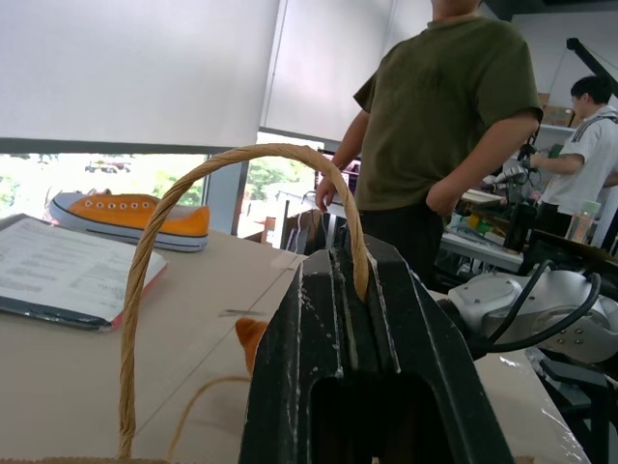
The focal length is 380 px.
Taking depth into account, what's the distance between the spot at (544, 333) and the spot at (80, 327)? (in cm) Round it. 44 cm
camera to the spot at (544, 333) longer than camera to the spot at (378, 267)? yep
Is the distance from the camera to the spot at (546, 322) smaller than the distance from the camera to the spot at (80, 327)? yep
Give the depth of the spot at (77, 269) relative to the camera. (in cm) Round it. 47 cm
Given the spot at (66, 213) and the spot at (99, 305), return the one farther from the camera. the spot at (66, 213)
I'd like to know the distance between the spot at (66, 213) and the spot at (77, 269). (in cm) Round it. 22 cm
